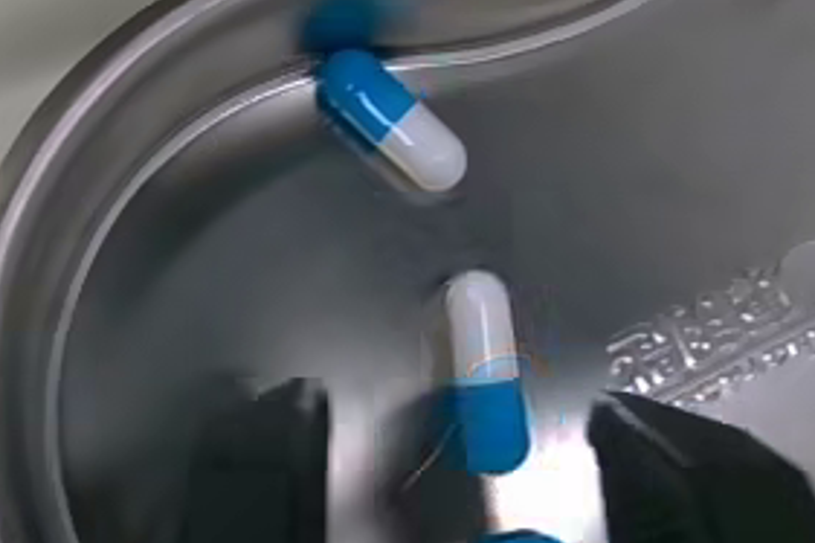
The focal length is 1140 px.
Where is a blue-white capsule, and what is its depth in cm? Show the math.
Position in the image: (358, 85)
Endpoints: (327, 58), (452, 184)
Apparent size = √((452 − 327)² + (184 − 58)²) = 177 px
Actual size ≈ 2.0 cm
Depth = focal length × actual size ÷ apparent size = 1140 × 2.0 ÷ 177 = 12.9 cm
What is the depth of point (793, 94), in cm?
14.3
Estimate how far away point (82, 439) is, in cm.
12.4
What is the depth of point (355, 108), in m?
0.13
